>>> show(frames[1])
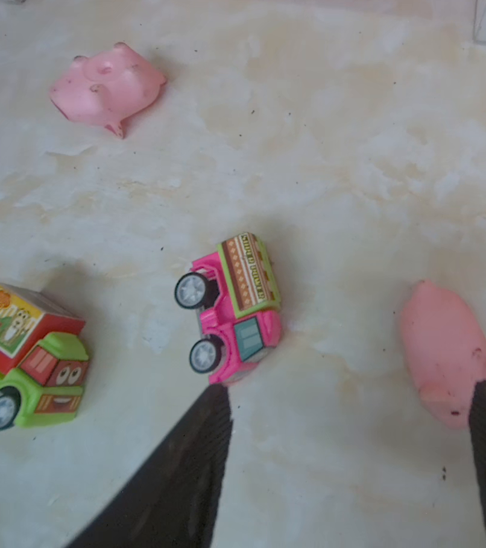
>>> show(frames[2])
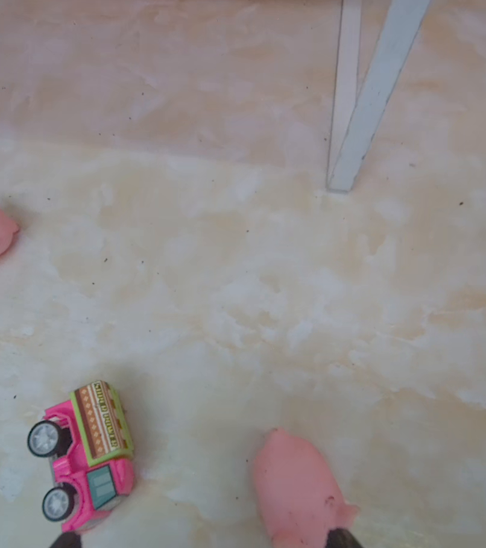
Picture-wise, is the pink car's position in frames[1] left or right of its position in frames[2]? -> right
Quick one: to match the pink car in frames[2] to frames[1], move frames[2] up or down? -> up
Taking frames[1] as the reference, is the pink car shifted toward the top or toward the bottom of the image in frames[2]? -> toward the bottom
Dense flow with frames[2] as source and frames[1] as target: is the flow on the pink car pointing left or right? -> right
